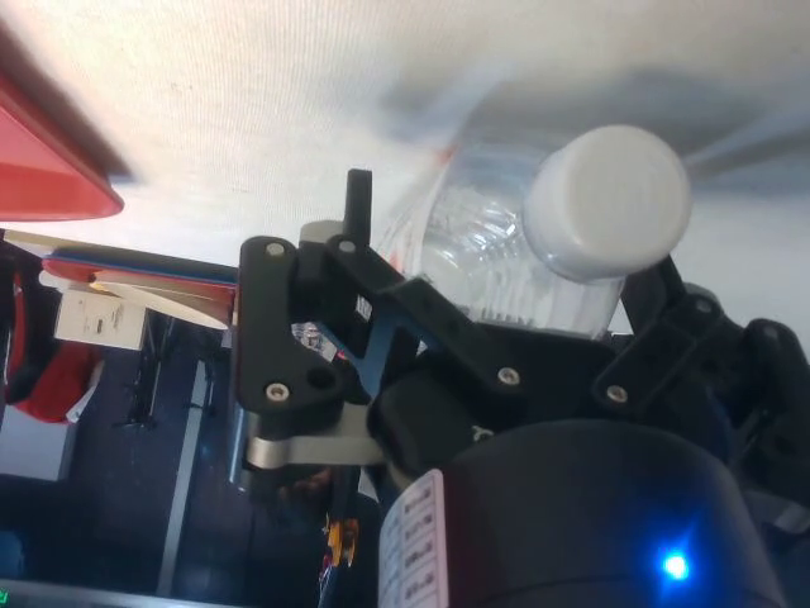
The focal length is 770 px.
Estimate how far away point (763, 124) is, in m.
0.20
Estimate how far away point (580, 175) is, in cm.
17.5
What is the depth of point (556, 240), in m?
0.18
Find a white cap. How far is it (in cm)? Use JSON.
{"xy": [609, 203], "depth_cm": 17.9}
